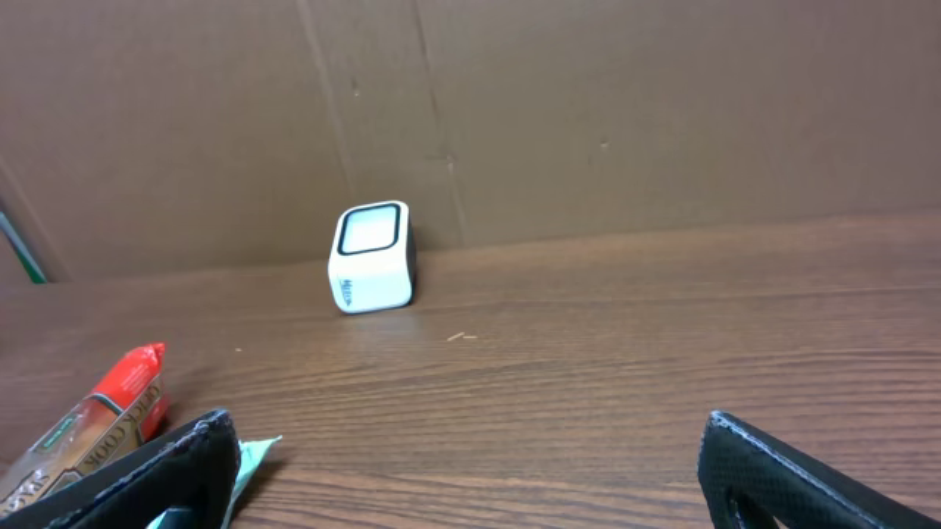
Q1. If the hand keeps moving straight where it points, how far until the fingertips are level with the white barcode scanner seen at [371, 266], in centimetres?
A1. 39.7 centimetres more.

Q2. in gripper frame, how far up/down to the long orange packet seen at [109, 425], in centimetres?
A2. It's 18.8 centimetres down in the gripper's frame.

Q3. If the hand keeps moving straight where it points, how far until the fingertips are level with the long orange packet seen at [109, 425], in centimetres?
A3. 19.9 centimetres more.

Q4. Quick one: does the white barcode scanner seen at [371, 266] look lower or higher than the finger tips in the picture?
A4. In the picture, the white barcode scanner seen at [371, 266] appears higher than the finger tips.

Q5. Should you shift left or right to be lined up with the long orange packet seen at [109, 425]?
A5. My answer: left.

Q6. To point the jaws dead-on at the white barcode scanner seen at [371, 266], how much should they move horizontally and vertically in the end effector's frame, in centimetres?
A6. You'd move 10.6 centimetres left and 14.8 centimetres down.

